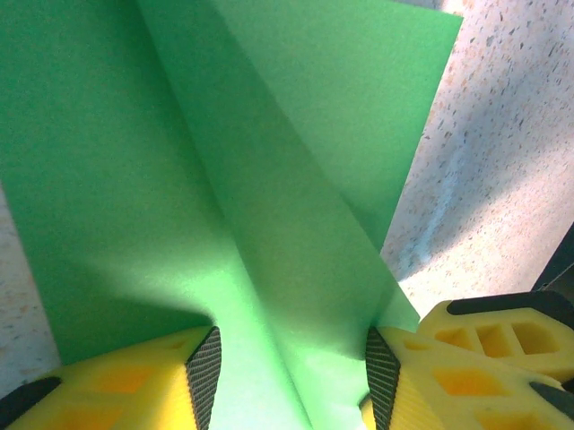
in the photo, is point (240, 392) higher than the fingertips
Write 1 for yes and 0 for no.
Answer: 0
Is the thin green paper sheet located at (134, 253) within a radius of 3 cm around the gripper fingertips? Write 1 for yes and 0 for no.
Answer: 0
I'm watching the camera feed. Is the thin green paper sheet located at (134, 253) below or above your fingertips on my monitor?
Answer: above
